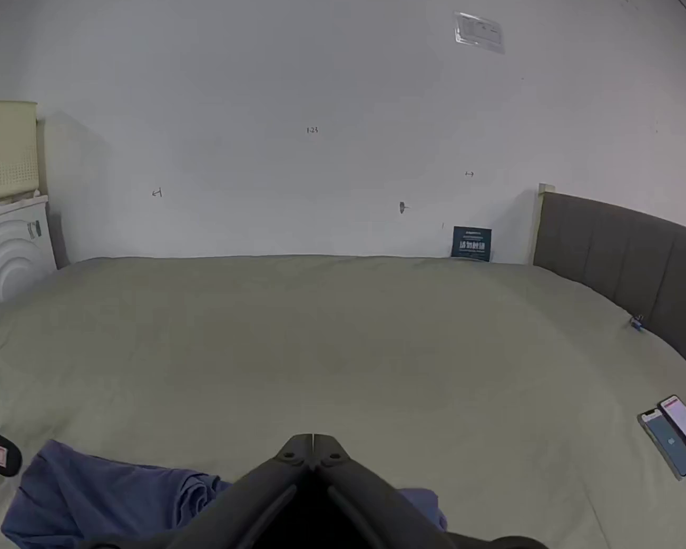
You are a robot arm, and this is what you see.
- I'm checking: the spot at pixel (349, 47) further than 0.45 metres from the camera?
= Yes.
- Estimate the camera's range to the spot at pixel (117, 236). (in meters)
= 1.084
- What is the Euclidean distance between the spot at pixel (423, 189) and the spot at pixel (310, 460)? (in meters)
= 1.141
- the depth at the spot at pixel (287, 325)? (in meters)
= 0.551
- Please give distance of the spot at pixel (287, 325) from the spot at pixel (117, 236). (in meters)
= 1.080
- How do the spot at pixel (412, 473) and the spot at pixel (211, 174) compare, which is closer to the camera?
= spot at pixel (412, 473)
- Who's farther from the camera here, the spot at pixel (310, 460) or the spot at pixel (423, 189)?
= spot at pixel (423, 189)
